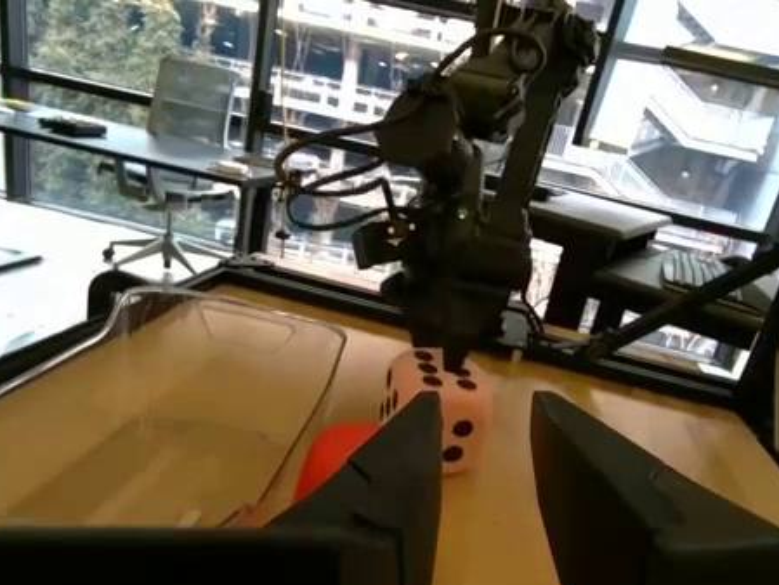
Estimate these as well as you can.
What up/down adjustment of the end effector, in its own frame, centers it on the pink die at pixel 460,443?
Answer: 18.5 cm down.
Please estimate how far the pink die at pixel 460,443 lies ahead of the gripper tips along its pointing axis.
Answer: 28.1 cm.
